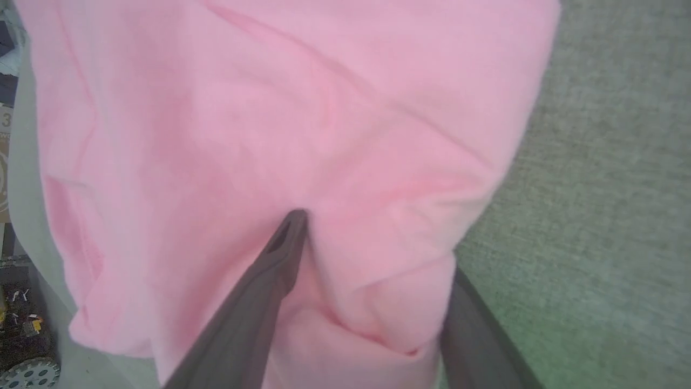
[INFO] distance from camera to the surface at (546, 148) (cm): 7.3
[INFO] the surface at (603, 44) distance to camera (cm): 6.3
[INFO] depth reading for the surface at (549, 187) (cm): 7.4
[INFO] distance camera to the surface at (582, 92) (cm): 6.7
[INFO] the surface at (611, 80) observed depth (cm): 6.3
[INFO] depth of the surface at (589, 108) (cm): 6.7
